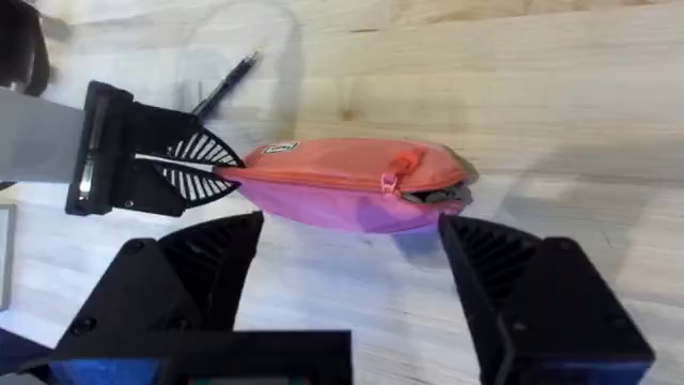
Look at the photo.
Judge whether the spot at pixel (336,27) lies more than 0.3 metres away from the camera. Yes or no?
yes
